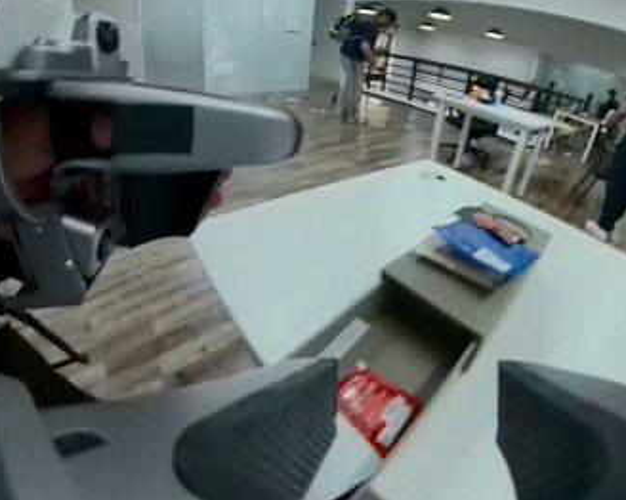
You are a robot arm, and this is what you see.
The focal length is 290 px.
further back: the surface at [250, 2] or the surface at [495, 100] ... the surface at [250, 2]
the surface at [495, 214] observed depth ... 0.3 m
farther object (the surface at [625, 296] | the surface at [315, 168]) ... the surface at [315, 168]
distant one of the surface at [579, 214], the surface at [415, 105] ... the surface at [415, 105]
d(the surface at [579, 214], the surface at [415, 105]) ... 3.9 m
